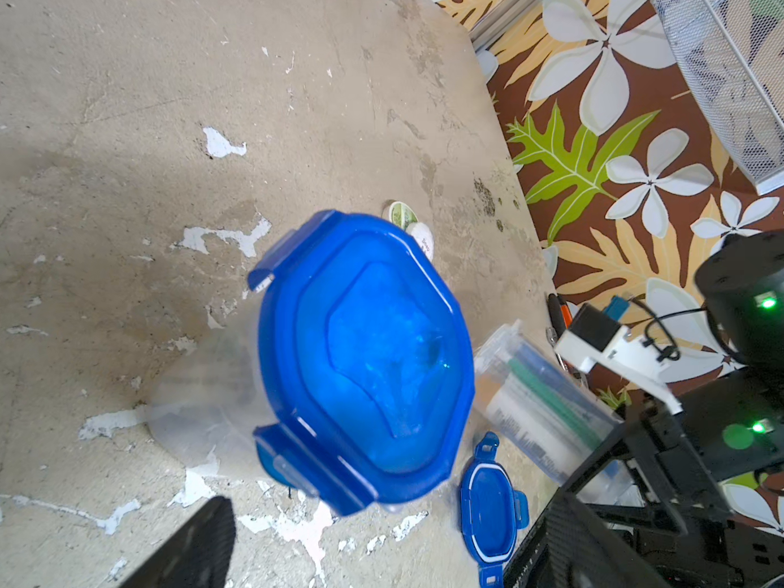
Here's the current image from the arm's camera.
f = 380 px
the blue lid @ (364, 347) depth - 10.9 cm
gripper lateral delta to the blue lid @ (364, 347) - left by 1.0 cm
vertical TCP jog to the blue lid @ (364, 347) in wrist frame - up by 2.8 cm
